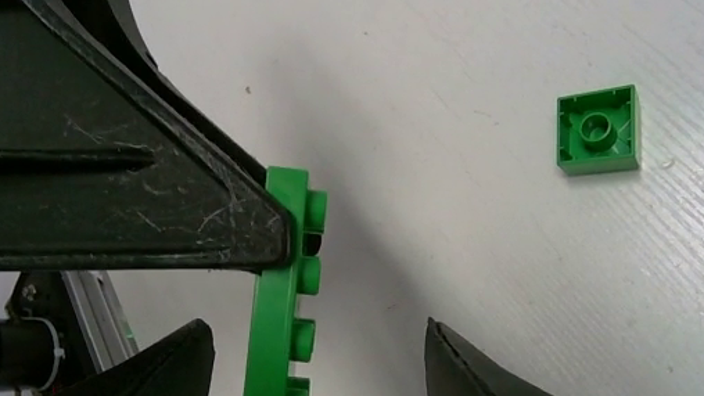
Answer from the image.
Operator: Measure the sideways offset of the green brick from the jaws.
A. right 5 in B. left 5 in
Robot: A.
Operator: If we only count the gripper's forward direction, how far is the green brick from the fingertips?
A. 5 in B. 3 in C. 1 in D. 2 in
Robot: A.
